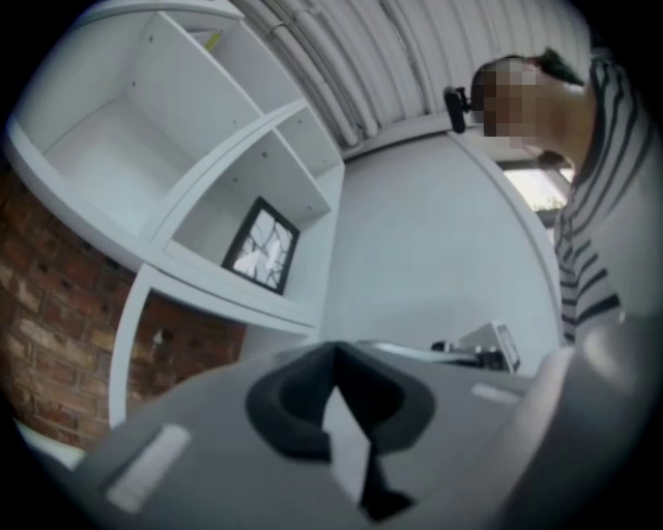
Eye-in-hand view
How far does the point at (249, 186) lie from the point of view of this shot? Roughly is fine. 379 mm from the camera.
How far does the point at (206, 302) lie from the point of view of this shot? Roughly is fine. 141 mm from the camera.
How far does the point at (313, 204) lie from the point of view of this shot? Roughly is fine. 428 mm from the camera.
